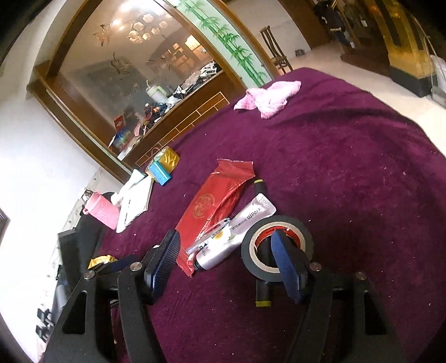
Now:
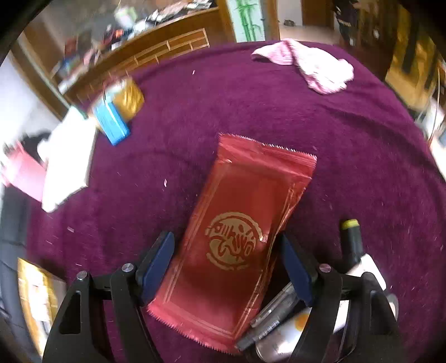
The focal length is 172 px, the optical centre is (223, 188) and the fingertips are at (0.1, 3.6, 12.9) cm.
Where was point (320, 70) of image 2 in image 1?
[270, 101]
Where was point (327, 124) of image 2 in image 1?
[265, 136]
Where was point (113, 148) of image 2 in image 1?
[162, 187]
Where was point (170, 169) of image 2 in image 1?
[187, 188]
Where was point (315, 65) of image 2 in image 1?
[269, 99]
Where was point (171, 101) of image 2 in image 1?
[193, 155]
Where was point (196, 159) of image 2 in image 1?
[198, 180]
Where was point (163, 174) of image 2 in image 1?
[184, 192]
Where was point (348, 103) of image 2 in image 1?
[287, 113]
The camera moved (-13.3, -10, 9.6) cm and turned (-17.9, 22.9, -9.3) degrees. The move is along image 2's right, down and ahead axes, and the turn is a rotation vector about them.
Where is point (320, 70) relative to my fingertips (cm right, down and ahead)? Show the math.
Match in image 1: (270, 101)
Lens distortion: too large to triangulate
Depth ≈ 17.3 cm
Right of the camera ≈ 13.9 cm
Down from the camera ≈ -17.0 cm
From the fingertips = (right, down, depth) - fingertips = (13.9, -17.0, 17.3) - (0.1, 3.6, 12.9) = (13.8, -20.6, 4.4) cm
If I closed now, would that point be between the fingertips? no
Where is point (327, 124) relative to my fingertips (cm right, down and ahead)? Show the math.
Match in image 1: (265, 136)
Lens distortion: too large to triangulate
Depth ≈ 16.1 cm
Right of the camera ≈ 11.9 cm
Down from the camera ≈ -7.4 cm
From the fingertips = (right, down, depth) - fingertips = (11.9, -7.4, 16.1) - (0.1, 3.6, 12.9) = (11.8, -11.0, 3.2) cm
If I closed now, would that point be between the fingertips? no
